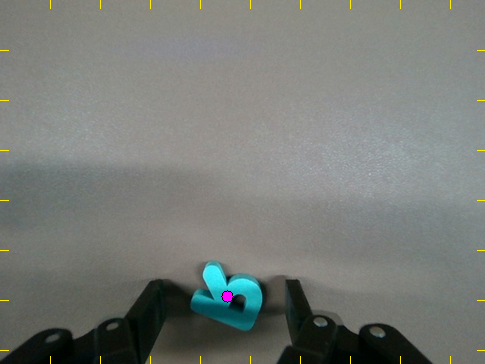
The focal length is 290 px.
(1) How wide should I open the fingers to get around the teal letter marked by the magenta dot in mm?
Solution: 29
